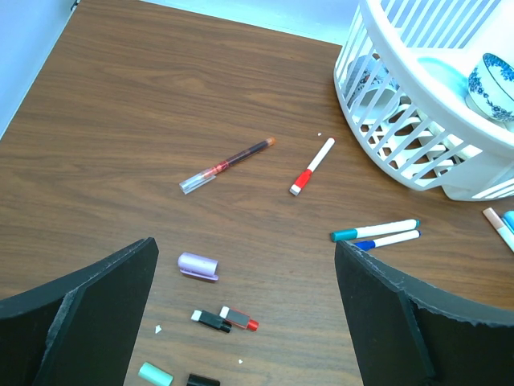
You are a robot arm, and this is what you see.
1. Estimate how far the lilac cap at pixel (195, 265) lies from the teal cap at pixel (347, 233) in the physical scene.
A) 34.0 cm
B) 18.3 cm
B)
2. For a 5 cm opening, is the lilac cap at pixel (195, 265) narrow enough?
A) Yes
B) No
A)
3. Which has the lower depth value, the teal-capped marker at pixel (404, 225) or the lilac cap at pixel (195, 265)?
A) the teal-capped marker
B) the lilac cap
B)
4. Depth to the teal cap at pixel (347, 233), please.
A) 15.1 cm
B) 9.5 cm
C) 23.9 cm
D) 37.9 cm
D)
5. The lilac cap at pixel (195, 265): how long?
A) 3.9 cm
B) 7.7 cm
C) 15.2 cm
A)
